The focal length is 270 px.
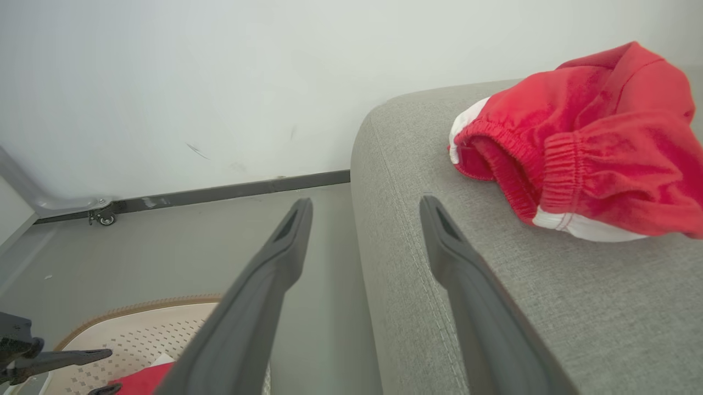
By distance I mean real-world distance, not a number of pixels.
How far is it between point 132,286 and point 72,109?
1.469ft

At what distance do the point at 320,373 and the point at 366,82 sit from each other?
619 mm

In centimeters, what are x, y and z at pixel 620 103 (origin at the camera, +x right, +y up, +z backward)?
(15.8, 5.5, -15.1)

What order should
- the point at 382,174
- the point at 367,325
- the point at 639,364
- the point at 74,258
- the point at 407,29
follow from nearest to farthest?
the point at 639,364 < the point at 382,174 < the point at 367,325 < the point at 407,29 < the point at 74,258

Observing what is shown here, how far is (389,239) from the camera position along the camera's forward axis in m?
0.261

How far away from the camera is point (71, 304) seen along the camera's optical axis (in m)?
0.596

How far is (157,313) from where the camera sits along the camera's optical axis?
16.18 inches

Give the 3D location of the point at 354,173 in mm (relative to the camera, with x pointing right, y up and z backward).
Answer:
(8, 38, -430)

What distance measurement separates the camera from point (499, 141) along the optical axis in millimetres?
193

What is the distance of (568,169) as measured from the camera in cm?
13.6

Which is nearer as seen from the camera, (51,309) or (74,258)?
(51,309)

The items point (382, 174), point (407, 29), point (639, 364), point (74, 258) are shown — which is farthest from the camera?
point (74, 258)

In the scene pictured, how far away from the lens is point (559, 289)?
0.160 metres

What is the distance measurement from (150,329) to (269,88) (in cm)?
53.5

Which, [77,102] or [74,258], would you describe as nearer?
[77,102]

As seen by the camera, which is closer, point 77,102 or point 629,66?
point 629,66

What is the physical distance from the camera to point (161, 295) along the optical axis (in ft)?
1.961

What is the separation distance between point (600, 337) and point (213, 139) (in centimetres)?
79.2

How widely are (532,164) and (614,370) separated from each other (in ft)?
0.410

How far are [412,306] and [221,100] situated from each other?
2.146 feet

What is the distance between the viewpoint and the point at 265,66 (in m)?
0.611

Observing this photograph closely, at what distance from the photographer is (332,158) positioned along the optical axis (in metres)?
0.791

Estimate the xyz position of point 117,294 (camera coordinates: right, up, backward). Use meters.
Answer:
(-0.534, -0.224, -0.610)
